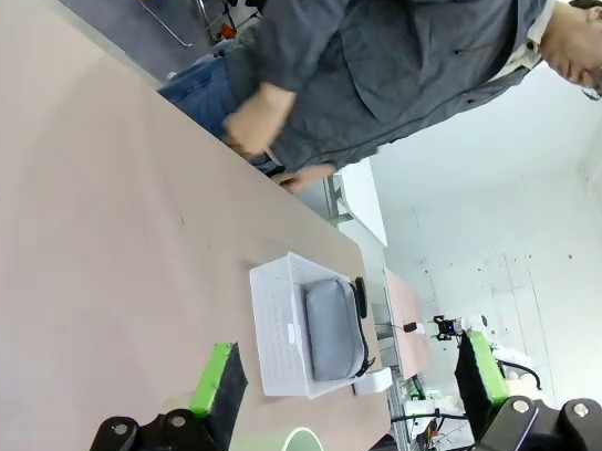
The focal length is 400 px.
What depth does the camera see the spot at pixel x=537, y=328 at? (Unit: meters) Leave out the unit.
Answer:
2.99
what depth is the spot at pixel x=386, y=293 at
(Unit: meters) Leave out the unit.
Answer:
2.07
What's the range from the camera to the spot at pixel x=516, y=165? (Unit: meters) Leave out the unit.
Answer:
3.28
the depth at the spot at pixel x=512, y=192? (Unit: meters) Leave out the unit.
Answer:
3.50
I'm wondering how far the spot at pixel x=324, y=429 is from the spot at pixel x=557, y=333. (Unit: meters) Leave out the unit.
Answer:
3.14
